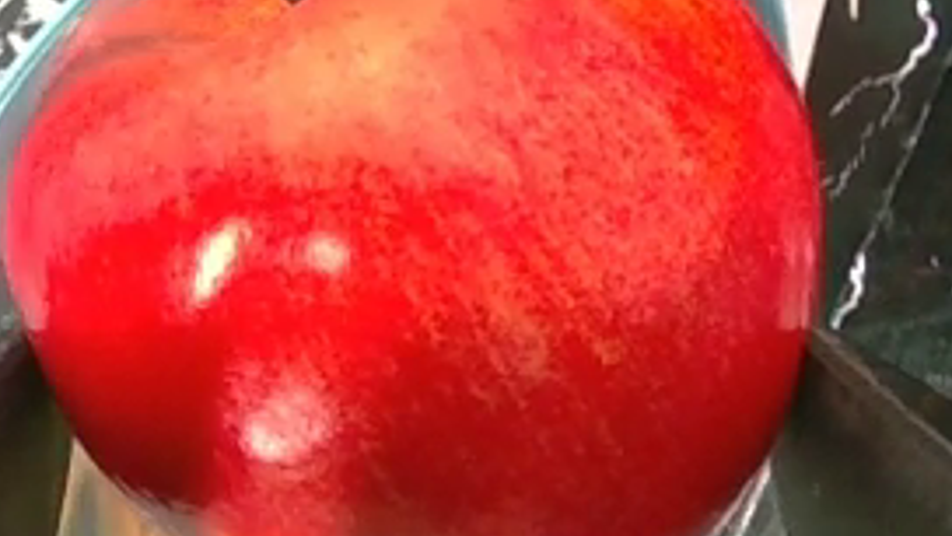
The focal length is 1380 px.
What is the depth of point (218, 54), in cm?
12.1
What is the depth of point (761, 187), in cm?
12.3
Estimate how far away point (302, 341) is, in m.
0.113
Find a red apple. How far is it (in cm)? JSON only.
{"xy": [414, 268], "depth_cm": 11.2}
